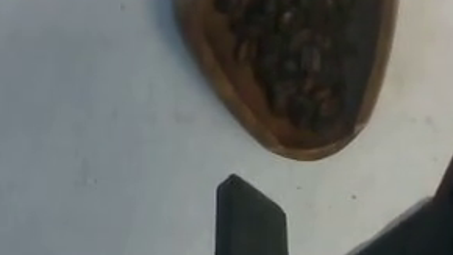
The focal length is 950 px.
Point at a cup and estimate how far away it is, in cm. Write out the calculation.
Pixel: (292, 30)
Endpoints: (183, 35), (392, 35)
Size in the image = 392 − 183 = 209 px
Physical size ≈ 7.2 cm
Depth = focal length × physical size ÷ size in the image = 950 × 7.2 ÷ 209 = 32.7 cm
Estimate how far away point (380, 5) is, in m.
0.323
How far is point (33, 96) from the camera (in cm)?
35.2
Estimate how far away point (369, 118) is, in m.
0.348
